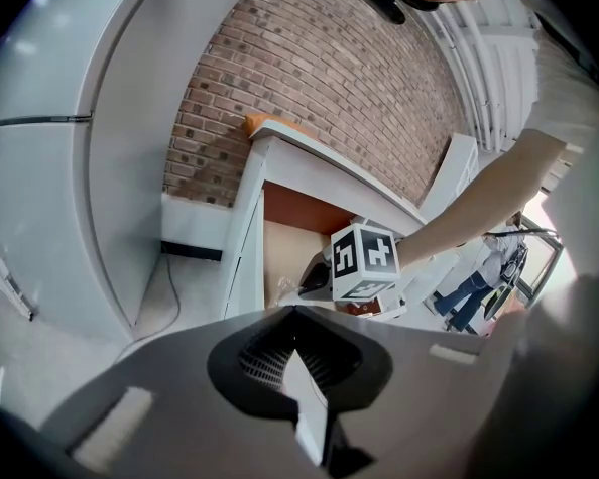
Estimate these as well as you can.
distance from camera to the spot at (274, 236), in inches? 15.5 inches.
Depth to the spot at (384, 232), please. In inches, please. I'd estimate 7.4 inches.
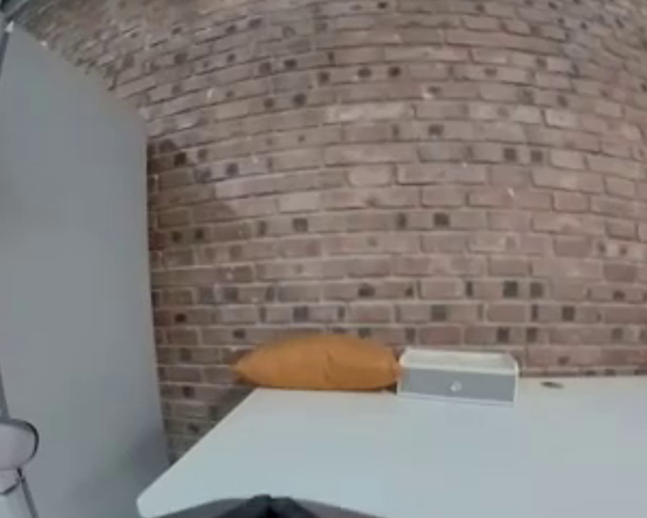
distance from camera to the spot at (83, 469), in inches? 18.2 inches.
Depth to the spot at (331, 391), please. In inches, please. I'd estimate 27.1 inches.
